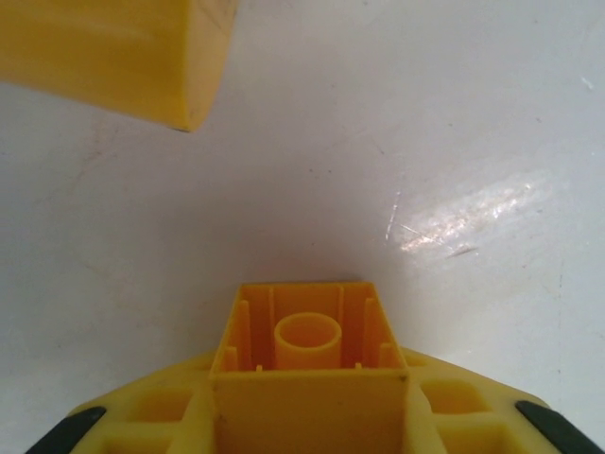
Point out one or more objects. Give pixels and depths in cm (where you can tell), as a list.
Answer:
- yellow lego [307, 345]
- tabletop [425, 142]: 8.0 cm

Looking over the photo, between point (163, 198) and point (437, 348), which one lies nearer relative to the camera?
point (163, 198)

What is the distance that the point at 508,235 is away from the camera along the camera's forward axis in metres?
0.089

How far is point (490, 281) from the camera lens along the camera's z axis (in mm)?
93

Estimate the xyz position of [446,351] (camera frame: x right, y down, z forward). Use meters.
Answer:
(0.038, 0.033, 0.099)

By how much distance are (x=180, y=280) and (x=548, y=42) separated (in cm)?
9.4

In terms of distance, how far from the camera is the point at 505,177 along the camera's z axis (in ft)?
0.277

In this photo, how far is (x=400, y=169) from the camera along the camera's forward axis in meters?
0.081

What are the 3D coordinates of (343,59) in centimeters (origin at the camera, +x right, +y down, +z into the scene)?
(0.8, -3.3, 7.3)

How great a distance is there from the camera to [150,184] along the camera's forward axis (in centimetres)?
7.7

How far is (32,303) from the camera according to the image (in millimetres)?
82

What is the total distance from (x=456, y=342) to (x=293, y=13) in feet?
0.287

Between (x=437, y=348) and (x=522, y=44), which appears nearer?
(x=522, y=44)

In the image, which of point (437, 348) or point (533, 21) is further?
point (437, 348)

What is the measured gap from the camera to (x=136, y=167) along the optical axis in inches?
2.97

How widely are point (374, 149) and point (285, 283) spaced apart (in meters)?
0.036

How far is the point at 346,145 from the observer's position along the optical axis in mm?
78

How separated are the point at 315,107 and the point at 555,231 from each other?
67mm
